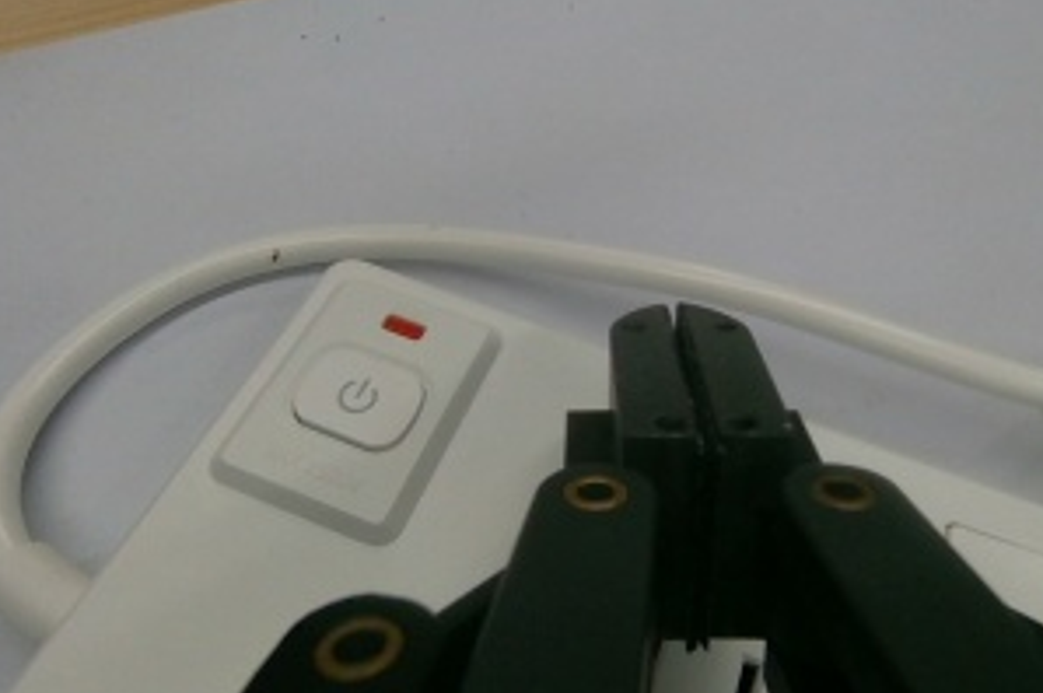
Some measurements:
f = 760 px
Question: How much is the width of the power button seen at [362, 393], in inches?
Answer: 0.7 inches

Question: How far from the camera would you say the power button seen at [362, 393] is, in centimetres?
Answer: 11.2 centimetres

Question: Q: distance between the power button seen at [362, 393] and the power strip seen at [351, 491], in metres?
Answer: 0.015 metres

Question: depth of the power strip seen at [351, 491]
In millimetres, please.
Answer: 104 millimetres

